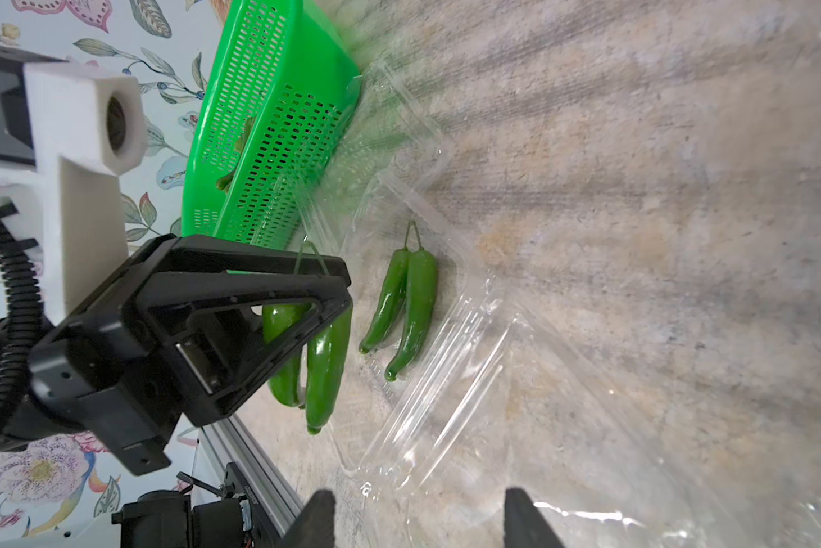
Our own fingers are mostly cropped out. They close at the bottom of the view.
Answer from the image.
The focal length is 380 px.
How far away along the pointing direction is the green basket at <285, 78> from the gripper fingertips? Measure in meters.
0.324 m.
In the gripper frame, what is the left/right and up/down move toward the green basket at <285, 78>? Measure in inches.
Left 4.8 in, up 4.1 in.
